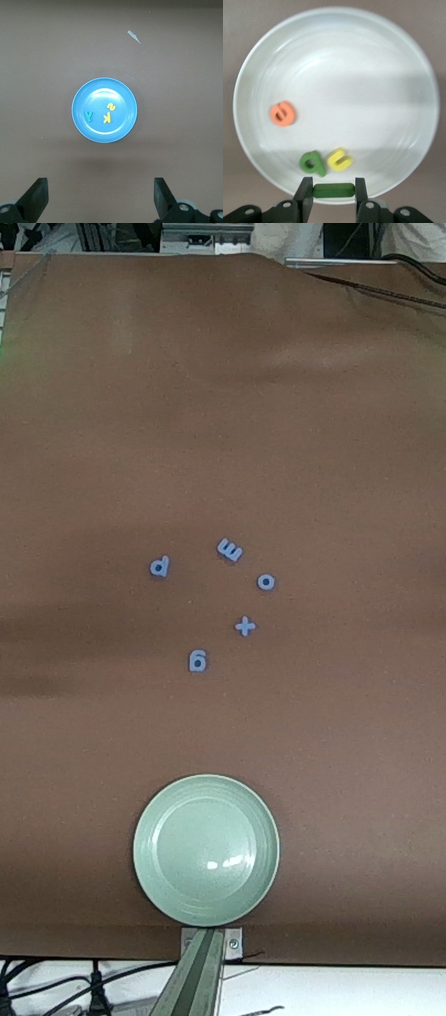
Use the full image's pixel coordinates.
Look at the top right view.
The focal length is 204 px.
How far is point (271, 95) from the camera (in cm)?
21.0
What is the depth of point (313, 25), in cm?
18.1
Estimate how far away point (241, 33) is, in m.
0.197
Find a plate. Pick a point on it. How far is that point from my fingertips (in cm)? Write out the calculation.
Where the fingertips would meet: at (334, 190), depth ≈ 16.4 cm
Plate: at (347, 68), depth ≈ 20.4 cm
Ahead = object depth − fingertip depth = 20.4 − 16.4 = 4.0 cm
Right of the fingertips ≈ 1.0 cm
Down from the fingertips ≈ -10.8 cm
Distance = √(ahead² + right² + down²) = √(4.0² + 1.0² + (-10.8)²) = 11.6 cm
